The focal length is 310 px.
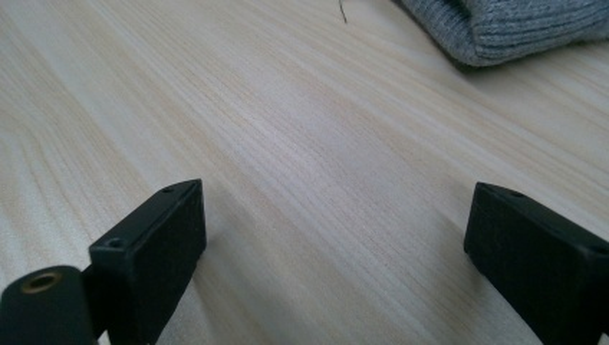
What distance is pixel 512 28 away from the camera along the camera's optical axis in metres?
0.121

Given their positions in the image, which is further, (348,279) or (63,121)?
(63,121)

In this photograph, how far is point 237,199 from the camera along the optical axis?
0.110 m

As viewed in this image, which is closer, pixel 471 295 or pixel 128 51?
pixel 471 295

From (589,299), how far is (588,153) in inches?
3.67

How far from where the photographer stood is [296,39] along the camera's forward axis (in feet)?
0.484

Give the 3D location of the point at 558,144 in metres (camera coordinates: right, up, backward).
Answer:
(0.098, 0.011, -0.120)

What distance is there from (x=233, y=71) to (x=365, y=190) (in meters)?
0.078

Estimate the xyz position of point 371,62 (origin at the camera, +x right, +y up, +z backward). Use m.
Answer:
(0.030, 0.049, -0.140)

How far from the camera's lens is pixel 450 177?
0.114 m

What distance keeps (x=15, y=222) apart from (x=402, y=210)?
0.437ft

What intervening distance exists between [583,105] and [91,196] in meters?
0.197

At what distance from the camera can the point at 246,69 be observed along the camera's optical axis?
138mm

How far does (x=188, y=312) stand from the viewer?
0.303 feet

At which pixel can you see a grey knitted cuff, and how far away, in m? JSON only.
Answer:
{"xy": [517, 25], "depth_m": 0.121}

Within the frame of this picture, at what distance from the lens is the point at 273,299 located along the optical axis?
0.094 metres

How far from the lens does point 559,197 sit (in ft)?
0.360

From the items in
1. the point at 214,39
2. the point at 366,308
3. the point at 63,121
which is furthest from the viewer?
the point at 214,39
